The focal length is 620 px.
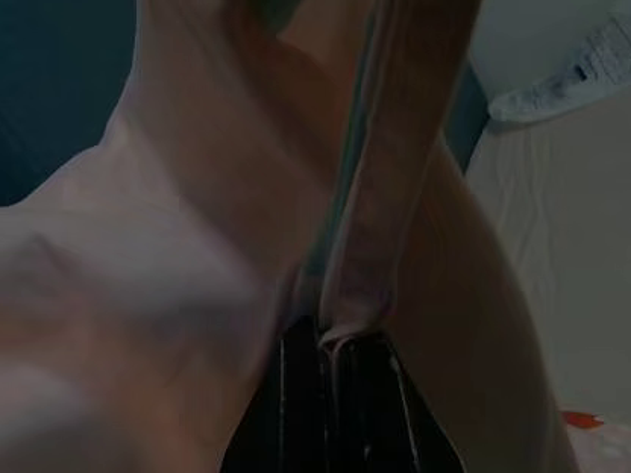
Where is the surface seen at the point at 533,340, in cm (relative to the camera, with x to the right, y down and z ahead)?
(4.0, 1.9, 11.4)

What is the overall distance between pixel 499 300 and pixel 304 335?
0.124 ft

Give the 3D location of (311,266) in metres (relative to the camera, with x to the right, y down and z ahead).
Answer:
(-0.001, 0.005, 0.095)

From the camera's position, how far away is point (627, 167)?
86.6 centimetres

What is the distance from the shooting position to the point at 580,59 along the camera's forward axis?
3.617 ft

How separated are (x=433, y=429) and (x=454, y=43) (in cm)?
4.6

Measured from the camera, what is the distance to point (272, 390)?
0.080m

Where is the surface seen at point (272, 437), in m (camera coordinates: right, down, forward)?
(-0.005, 0.025, 0.074)

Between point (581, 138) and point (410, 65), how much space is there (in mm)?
1003

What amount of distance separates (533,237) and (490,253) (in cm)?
78.6

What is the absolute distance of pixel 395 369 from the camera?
8.0 cm

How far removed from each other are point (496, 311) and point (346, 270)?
3.4 centimetres

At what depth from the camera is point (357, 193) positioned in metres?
0.080

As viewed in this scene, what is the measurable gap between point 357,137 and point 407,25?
0.56 inches

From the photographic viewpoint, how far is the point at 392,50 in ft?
0.233

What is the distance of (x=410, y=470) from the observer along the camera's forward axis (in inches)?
2.79

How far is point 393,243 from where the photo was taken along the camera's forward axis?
3.24 inches

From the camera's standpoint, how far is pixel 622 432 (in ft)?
0.853
